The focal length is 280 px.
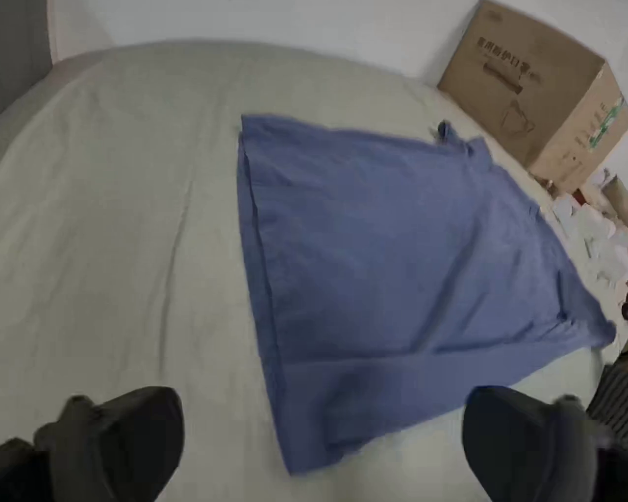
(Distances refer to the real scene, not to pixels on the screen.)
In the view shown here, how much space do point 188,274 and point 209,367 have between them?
8.6 centimetres

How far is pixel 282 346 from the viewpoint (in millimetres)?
213

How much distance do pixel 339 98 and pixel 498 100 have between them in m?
0.67

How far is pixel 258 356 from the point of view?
20.4 centimetres

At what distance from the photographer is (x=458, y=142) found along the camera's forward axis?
0.57 meters

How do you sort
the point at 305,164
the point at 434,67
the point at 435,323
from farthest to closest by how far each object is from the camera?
the point at 434,67, the point at 305,164, the point at 435,323

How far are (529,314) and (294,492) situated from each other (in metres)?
0.37

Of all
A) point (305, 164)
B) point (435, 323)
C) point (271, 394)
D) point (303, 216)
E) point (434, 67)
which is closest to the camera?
point (271, 394)

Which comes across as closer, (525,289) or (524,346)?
(524,346)

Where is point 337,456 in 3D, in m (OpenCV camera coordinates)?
(0.016, 0.151, 0.168)

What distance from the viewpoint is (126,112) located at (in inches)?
14.25

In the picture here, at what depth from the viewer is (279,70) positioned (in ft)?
1.97

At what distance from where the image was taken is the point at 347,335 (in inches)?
9.15

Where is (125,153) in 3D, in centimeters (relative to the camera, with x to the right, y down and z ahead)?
(-25.0, -13.2, 30.2)

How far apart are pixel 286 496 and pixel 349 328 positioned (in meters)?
0.15

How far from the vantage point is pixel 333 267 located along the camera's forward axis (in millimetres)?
273

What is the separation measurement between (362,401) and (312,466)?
0.211ft

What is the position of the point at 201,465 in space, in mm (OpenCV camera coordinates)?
(-79, 145, 143)

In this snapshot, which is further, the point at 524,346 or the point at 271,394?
the point at 524,346

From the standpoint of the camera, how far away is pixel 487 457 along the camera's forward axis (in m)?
0.06

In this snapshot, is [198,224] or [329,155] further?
[329,155]

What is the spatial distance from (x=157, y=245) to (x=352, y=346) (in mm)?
202

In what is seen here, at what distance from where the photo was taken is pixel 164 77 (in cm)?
46.8
